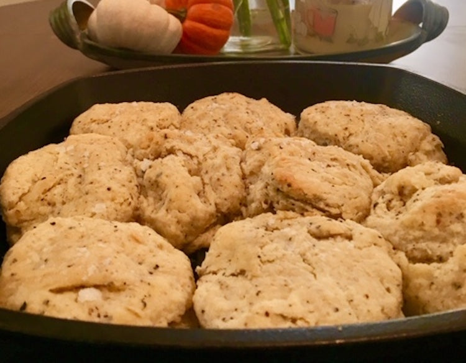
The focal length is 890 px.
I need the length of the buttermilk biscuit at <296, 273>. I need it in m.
0.072 metres end to end.

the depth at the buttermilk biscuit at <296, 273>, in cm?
Somewhere near 31.4 centimetres.

